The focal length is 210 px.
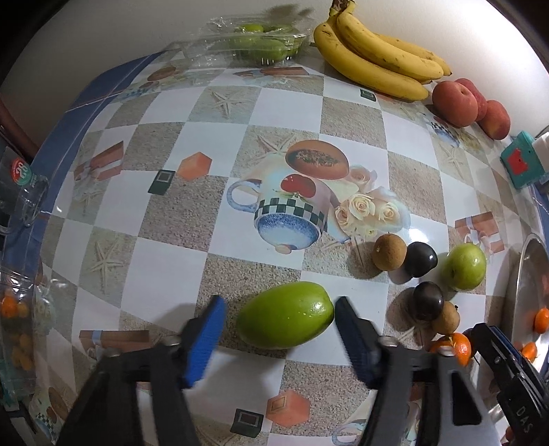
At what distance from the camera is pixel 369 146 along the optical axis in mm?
177

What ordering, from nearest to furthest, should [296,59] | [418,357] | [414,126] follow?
[418,357] < [414,126] < [296,59]

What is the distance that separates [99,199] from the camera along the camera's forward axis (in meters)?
0.163

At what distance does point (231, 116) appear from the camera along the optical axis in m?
0.190

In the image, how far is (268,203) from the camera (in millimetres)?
157

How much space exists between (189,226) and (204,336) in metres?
0.093

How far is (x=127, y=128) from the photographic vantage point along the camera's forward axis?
0.193m

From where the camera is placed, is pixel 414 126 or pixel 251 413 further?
pixel 414 126

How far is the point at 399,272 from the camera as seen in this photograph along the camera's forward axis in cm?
13.8

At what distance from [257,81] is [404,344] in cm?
29.8

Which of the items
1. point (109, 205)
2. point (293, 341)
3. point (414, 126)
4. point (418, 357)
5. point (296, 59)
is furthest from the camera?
point (296, 59)

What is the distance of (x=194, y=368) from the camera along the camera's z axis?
6.2 centimetres

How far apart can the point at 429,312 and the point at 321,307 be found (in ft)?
0.277

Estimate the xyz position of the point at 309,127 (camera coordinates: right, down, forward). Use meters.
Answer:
(0.032, -0.090, 0.184)

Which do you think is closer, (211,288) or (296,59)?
(211,288)

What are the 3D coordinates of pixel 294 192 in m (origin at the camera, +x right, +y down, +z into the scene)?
(0.015, -0.023, 0.160)

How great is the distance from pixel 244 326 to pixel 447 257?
0.160 m

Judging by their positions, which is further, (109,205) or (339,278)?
(109,205)

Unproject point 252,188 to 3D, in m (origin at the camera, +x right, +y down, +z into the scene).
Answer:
(-0.017, -0.026, 0.162)

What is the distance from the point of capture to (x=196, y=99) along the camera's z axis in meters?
0.202

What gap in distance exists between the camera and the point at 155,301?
13.2 centimetres

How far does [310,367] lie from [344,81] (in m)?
0.305

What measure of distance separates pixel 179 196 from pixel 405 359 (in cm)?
17.9
